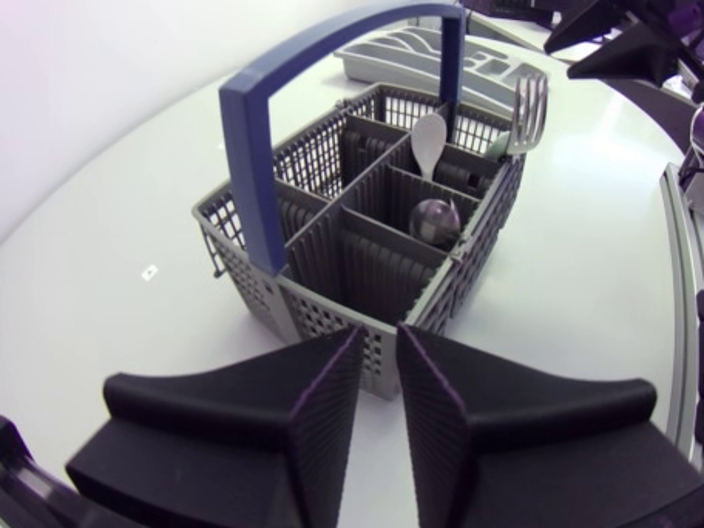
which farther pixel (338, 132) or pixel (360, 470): pixel (338, 132)
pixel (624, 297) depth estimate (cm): 27
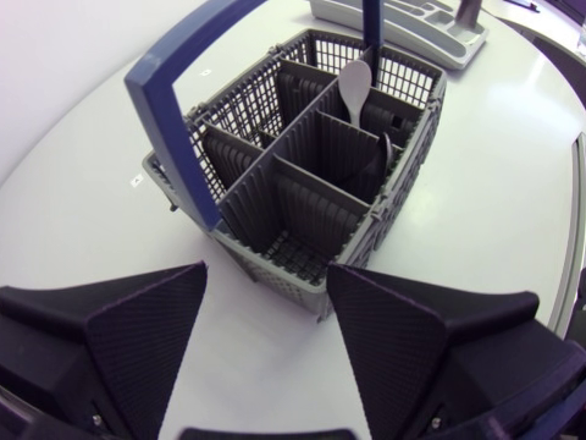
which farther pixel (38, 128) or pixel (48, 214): pixel (38, 128)
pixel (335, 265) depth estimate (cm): 11
